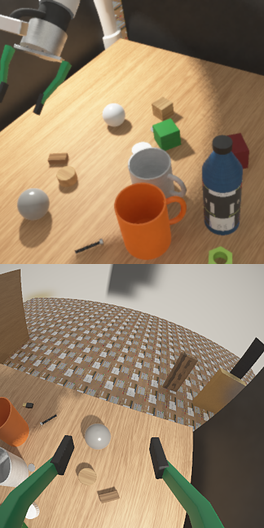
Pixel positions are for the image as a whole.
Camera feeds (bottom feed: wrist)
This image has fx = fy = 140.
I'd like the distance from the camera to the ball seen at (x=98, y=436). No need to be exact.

The camera is 0.28 m from the ball seen at (x=98, y=436).

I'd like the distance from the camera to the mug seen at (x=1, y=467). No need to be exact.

The camera is 0.20 m from the mug seen at (x=1, y=467).

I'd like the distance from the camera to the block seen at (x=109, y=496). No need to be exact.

The camera is 0.25 m from the block seen at (x=109, y=496).

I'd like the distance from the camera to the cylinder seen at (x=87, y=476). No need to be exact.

The camera is 0.26 m from the cylinder seen at (x=87, y=476).

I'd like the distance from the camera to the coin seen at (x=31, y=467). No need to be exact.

The camera is 0.24 m from the coin seen at (x=31, y=467).

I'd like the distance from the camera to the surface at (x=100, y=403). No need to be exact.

The camera is 0.41 m from the surface at (x=100, y=403).

